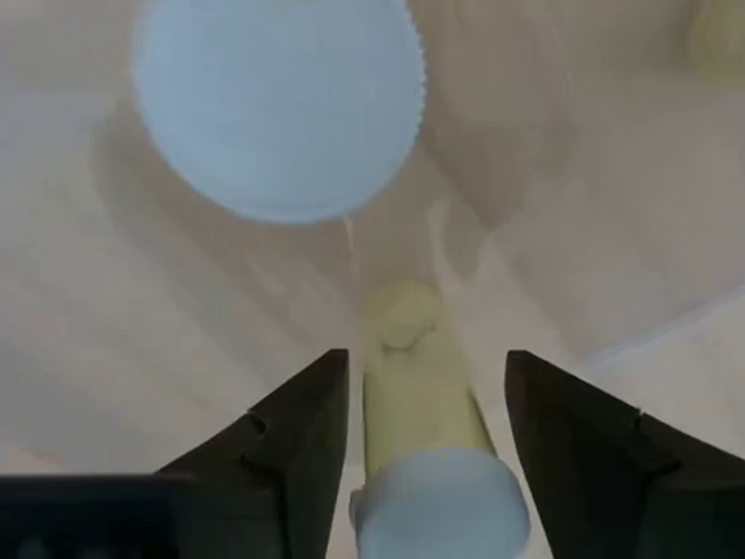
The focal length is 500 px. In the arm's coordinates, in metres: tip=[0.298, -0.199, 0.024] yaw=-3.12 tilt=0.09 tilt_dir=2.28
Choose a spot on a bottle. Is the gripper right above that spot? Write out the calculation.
Bottle: pixel (421, 420)
Spot straight below the gripper: (437, 365)
Error right in the picture ≈ -0.005 m
Error up in the picture ≈ 0.000 m
Picture right, in the arm's axes = (cos(yaw), sin(yaw)) = (cos(-3.12), sin(-3.12)) = (-1.000, -0.022)
Picture up, in the arm's axes = (-sin(yaw), cos(yaw)) = (0.022, -1.000)
Move = error right · picture right + error up · picture up = -0.005 · (-1.000, -0.022) + 0.000 · (0.022, -1.000) = (0.005, 0.000) m
New position = tip + move = (0.298, -0.199) + (0.005, 0.000) = (0.303, -0.199) m
Distance to move = √(0.005² + 0.000²) = 0.005 m
Lined up (within 0.02 m)? 0.005 < 0.02, so yes
